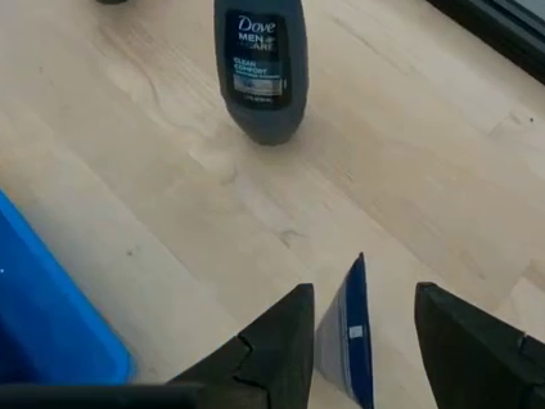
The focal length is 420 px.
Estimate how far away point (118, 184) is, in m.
0.24
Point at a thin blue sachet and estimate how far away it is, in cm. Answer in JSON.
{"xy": [348, 327], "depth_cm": 12.5}
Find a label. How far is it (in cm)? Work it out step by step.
Position in the image: (257, 48)
Endpoints: (225, 60), (289, 60)
Size in the image = 289 − 225 = 64 px
Real size ≈ 3.0 cm
Distance = focal length × real size ÷ size in the image = 420 × 3.0 ÷ 64 = 19.7 cm
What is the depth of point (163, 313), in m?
0.21
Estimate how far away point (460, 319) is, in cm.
8.1
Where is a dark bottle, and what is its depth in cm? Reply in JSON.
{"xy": [260, 19], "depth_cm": 17.3}
